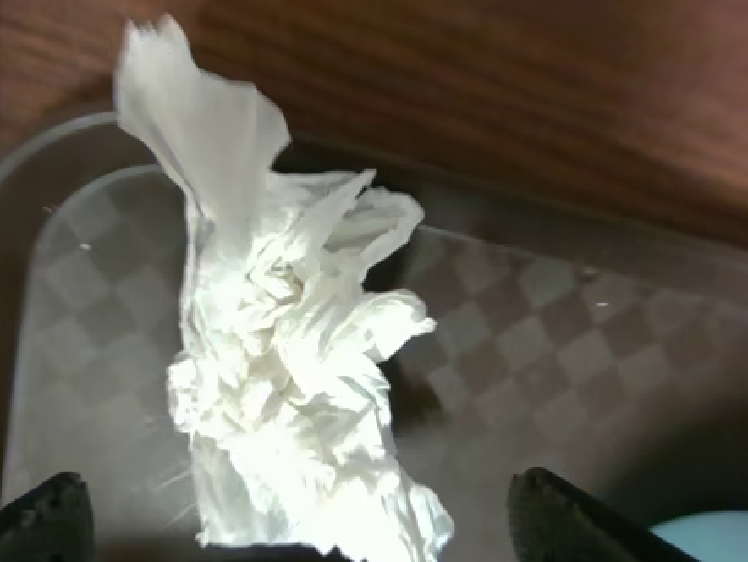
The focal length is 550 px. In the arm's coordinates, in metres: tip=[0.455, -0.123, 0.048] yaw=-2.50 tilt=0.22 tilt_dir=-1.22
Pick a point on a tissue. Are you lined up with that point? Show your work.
Tissue: pixel (280, 407)
Going straight down, the gripper lands at: (284, 423)
Error right in the image ≈ -0.001 m
Error up in the image ≈ 0.003 m
Image right, in the arm's axes = (cos(yaw), sin(yaw)) = (cos(-2.50), sin(-2.50)) = (-0.801, -0.598)
Image up, in the arm's axes = (-sin(yaw), cos(yaw)) = (0.598, -0.801)
Move = error right × image right + error up × image up = -0.001 × (-0.801, -0.598) + 0.003 × (0.598, -0.801) = (0.003, -0.002) m
Goal = tip + move = (0.455, -0.123) + (0.003, -0.002) = (0.458, -0.125) m
Length of the move = √(0.003² + (-0.002)²) = 0.004 m
Lined up (within 0.02 m)? 0.004 < 0.02, so yes
